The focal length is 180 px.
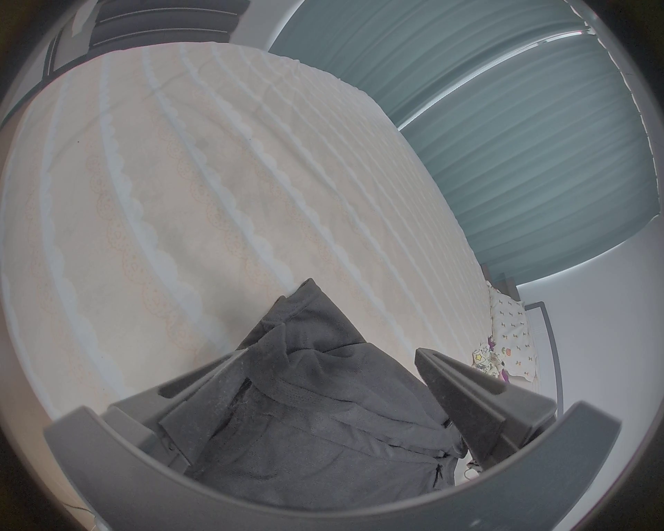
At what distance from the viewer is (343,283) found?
0.204 meters

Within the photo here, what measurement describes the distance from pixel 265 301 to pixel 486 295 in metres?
1.398

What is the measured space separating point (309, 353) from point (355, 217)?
0.644ft

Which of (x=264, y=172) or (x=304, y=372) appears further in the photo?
(x=264, y=172)

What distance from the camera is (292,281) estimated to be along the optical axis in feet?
0.538

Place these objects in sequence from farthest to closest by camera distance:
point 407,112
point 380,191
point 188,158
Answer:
point 407,112
point 380,191
point 188,158

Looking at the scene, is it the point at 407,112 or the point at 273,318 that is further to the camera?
the point at 407,112

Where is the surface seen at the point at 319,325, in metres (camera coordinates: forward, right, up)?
(0.152, -0.011, -0.052)

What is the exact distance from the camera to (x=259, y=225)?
0.160m

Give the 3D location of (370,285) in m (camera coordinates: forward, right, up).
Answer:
(0.231, 0.050, -0.027)

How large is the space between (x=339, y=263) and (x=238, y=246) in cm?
11.2

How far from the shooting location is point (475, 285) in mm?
762

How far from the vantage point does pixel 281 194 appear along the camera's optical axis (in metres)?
0.188

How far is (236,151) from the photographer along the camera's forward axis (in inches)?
6.53

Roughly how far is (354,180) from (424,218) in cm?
30.7

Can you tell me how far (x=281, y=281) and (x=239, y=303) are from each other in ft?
0.139

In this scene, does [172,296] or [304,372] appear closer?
[172,296]

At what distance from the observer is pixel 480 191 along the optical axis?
3.525 ft

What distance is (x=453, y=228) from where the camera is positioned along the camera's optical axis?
80.4 centimetres

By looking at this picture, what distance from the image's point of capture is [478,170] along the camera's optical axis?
1.003 metres

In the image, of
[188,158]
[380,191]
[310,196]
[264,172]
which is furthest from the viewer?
[380,191]

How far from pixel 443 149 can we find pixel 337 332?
1.526m

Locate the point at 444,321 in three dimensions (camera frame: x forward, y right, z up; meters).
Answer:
(0.363, 0.262, -0.131)
